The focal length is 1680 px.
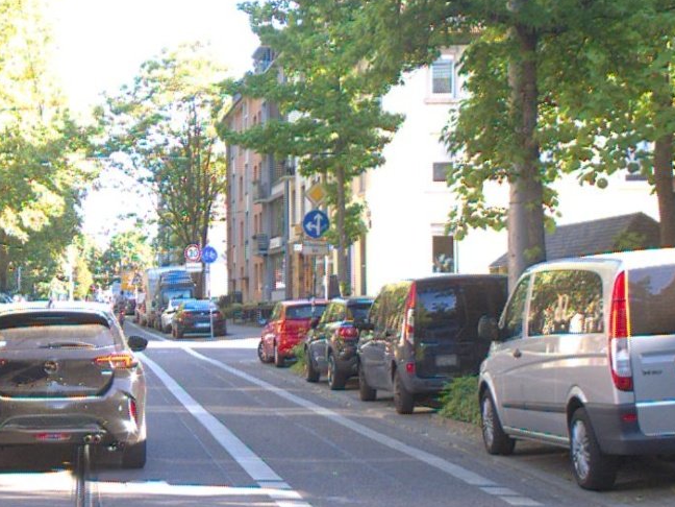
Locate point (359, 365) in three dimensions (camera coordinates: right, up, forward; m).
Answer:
(0.33, -1.68, 26.67)

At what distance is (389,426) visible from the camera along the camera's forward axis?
68.9ft

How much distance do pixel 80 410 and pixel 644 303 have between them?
15.3ft

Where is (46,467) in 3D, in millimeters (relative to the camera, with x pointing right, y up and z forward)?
(-2582, -1818, 14752)

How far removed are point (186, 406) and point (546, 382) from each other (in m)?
8.89

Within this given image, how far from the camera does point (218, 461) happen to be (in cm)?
1567

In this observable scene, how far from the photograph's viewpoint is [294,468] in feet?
49.8

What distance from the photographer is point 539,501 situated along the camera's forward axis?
13.4m

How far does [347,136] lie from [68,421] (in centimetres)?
2163

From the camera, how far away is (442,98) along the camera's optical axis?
195 ft

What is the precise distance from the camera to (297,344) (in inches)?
1407

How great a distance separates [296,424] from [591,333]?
23.7 feet

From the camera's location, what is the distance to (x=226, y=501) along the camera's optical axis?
1272 centimetres

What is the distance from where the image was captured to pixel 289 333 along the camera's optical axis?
37510mm

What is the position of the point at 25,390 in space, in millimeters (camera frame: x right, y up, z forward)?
(-2638, -1103, 14043)

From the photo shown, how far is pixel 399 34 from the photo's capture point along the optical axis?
1991 cm

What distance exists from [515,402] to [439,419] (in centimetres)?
469
